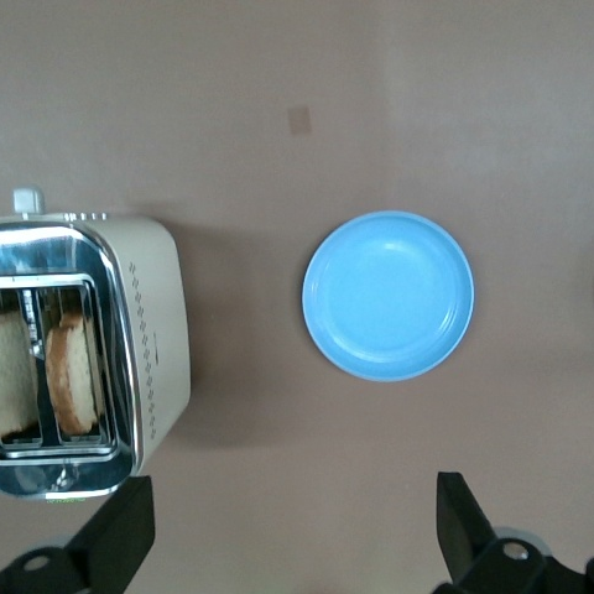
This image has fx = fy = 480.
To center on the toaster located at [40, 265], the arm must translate left.
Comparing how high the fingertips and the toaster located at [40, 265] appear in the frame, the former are lower.
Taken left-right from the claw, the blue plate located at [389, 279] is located 82 millimetres right.
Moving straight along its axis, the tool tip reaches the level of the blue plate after 410 millimetres.
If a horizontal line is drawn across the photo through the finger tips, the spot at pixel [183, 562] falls below it.
